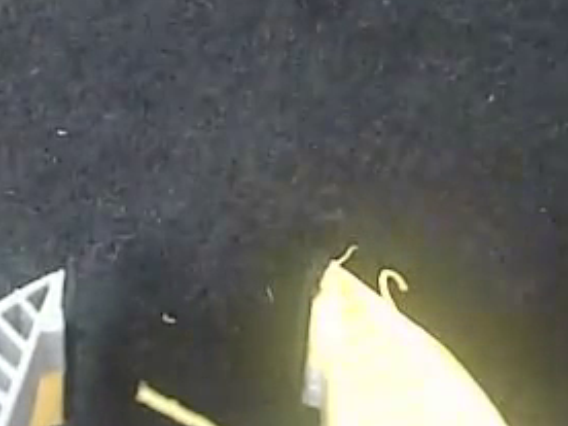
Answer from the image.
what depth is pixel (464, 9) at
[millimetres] 160mm
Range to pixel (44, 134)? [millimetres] 158mm
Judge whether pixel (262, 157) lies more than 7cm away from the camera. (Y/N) Y
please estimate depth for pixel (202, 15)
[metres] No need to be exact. 0.16m
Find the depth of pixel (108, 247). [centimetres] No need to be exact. 16cm
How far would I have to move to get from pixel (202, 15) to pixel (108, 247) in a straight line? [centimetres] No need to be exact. 4cm
